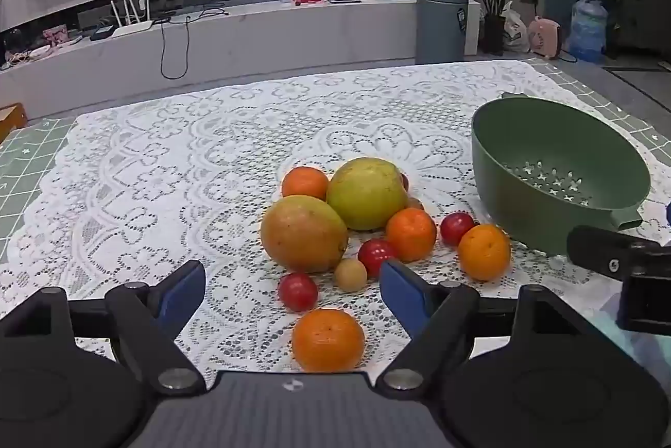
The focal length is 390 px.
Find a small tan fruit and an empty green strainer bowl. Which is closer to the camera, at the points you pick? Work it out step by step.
Small tan fruit: at (349, 274), depth ≈ 28.6 cm
Empty green strainer bowl: at (557, 166), depth ≈ 37.7 cm
Depths: 28.6 < 37.7
Answer: small tan fruit
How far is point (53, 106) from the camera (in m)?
1.715
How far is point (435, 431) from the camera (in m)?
0.046
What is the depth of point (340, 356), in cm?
21.9
